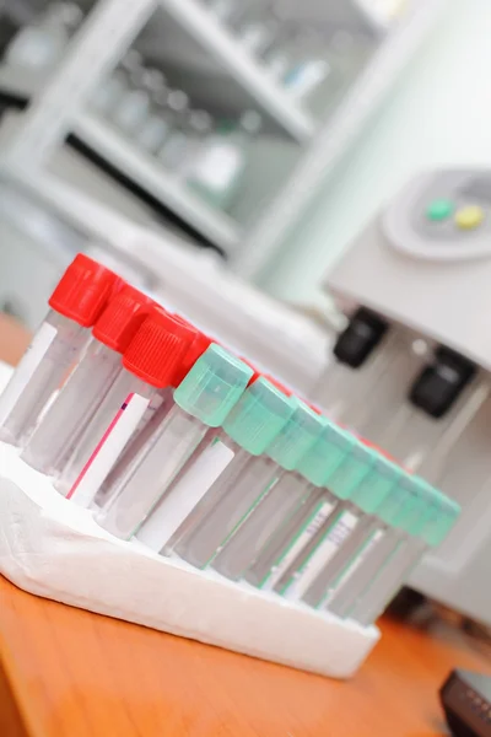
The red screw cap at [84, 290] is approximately 18mm in width.
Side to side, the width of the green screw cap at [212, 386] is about 15mm.
